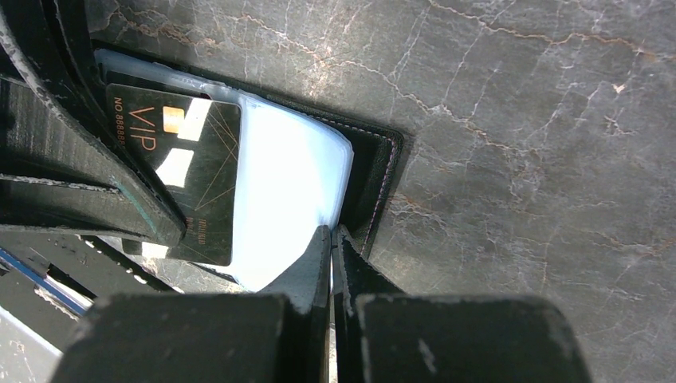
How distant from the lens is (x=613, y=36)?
0.345 ft

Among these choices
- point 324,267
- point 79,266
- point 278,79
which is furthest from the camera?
point 79,266

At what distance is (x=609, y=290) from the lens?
12.8cm

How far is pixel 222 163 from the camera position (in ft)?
0.50

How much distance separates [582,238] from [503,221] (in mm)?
27

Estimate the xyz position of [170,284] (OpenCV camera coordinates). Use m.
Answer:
(-0.099, 0.055, 0.205)

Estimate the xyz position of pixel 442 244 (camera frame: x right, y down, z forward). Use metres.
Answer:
(0.044, 0.022, 0.144)

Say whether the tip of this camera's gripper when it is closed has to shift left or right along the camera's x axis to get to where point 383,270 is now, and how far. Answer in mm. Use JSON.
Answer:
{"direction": "right", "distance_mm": 23}

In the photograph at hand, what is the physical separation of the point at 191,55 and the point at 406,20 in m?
0.10

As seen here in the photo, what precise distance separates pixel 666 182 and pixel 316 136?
0.395ft

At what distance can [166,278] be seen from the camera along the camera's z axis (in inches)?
8.06

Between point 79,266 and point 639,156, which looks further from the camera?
point 79,266

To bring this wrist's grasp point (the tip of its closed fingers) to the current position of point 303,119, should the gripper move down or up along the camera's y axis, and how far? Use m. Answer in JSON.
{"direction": "up", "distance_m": 0.046}

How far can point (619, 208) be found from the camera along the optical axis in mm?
119

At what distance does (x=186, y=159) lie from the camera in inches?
6.02

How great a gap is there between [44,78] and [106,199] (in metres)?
0.05

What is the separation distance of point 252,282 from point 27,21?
0.13 metres

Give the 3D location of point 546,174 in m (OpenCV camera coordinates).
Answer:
(0.075, -0.007, 0.123)

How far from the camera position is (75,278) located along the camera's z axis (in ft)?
0.77

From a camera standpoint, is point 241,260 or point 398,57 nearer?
point 398,57

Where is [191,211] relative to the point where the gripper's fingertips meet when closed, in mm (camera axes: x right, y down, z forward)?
(-67, -8, 13)

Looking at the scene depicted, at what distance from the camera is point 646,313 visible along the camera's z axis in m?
0.13

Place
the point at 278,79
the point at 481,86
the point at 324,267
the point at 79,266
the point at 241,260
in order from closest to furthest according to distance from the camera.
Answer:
the point at 324,267, the point at 481,86, the point at 278,79, the point at 241,260, the point at 79,266

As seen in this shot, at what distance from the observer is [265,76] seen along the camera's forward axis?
0.476ft

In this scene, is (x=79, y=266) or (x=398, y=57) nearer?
(x=398, y=57)

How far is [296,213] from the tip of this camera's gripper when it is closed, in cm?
1.8

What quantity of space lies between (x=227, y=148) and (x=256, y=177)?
0.69 inches
